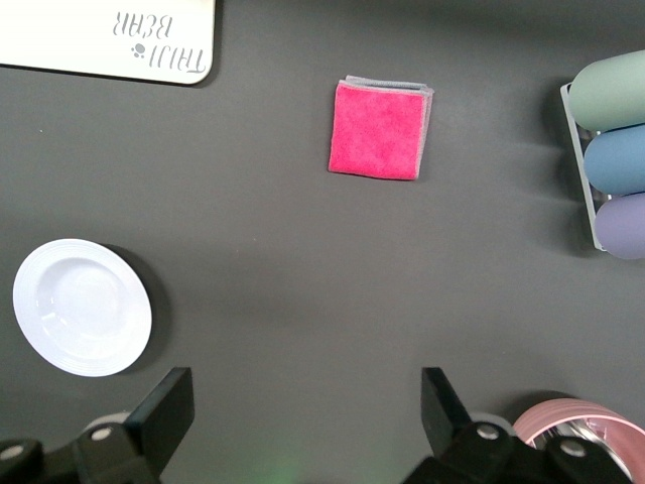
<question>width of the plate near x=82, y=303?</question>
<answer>Approximately 22.1 centimetres.</answer>
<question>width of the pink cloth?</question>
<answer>Approximately 12.1 centimetres.</answer>
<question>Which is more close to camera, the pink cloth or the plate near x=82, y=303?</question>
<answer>Closer: the pink cloth</answer>
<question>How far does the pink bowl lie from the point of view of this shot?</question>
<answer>I'd say 52.7 centimetres.</answer>
